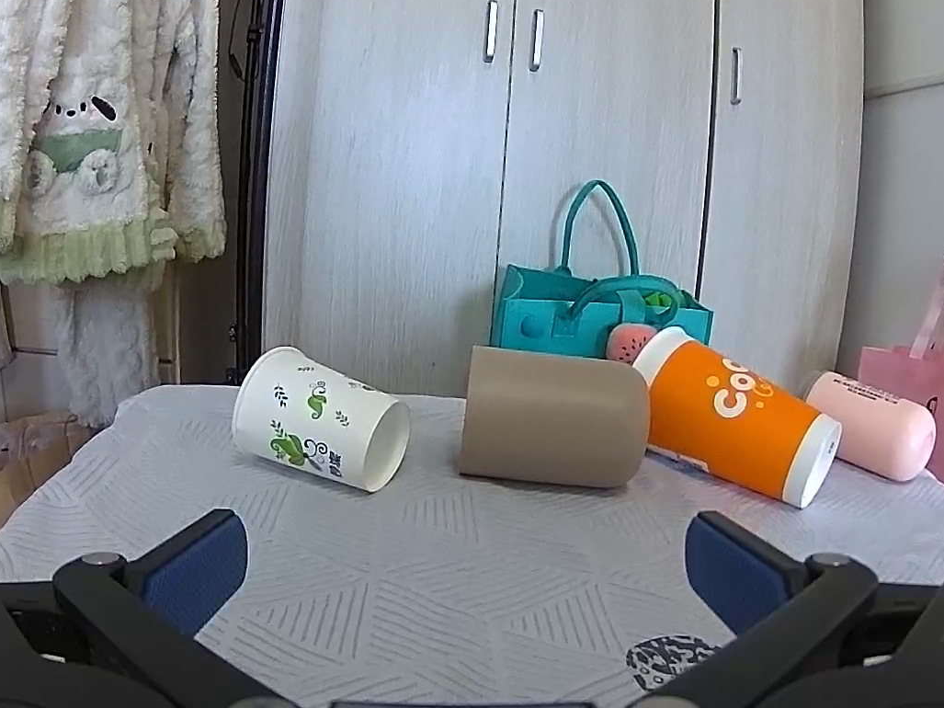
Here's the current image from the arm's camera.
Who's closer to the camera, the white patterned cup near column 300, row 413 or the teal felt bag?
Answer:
white patterned cup
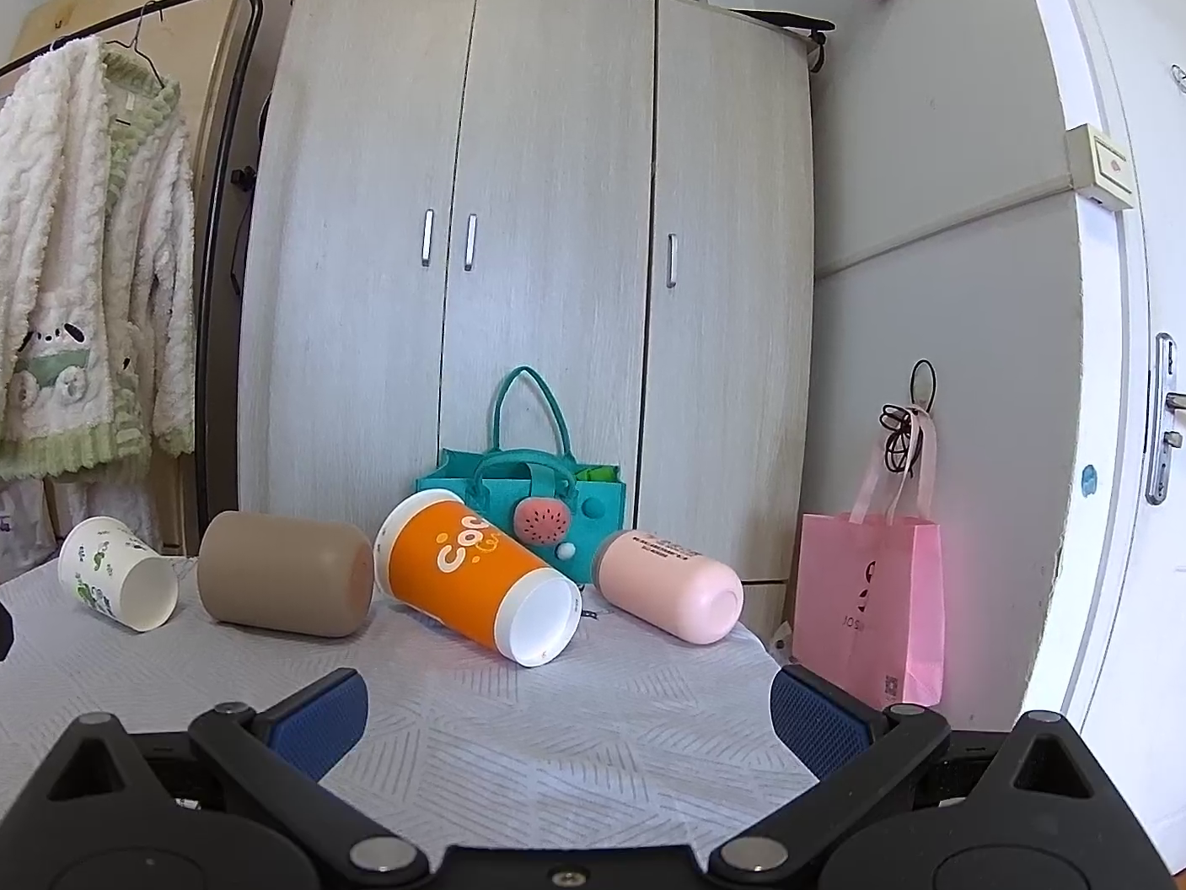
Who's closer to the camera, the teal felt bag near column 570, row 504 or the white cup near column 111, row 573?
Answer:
white cup
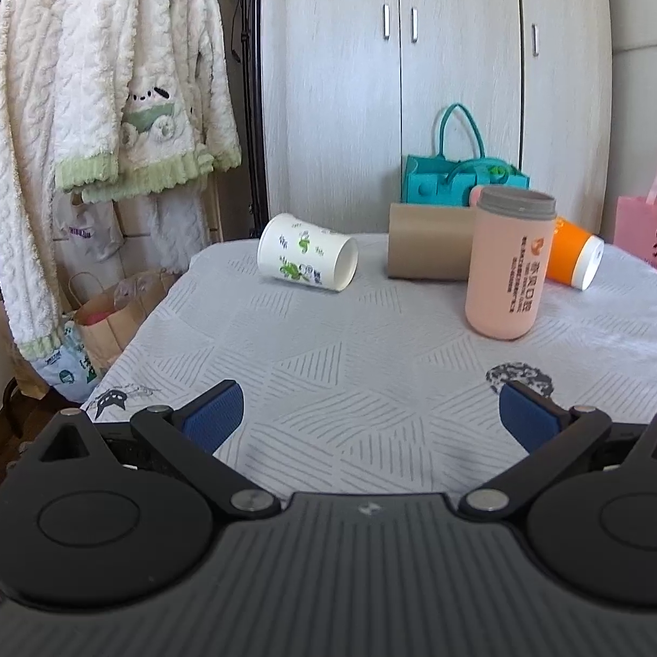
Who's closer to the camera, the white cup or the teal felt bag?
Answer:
white cup
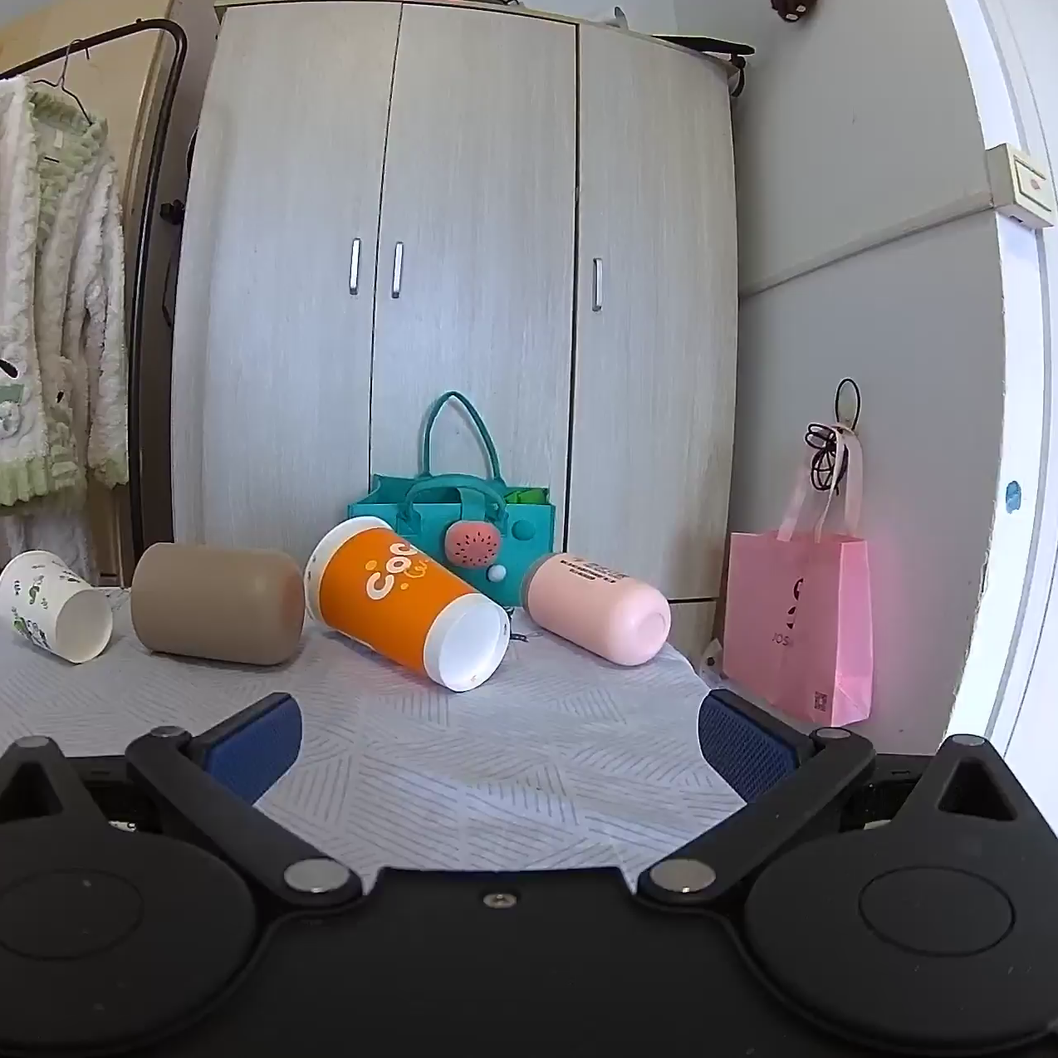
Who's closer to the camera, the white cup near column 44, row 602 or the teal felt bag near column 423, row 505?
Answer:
white cup
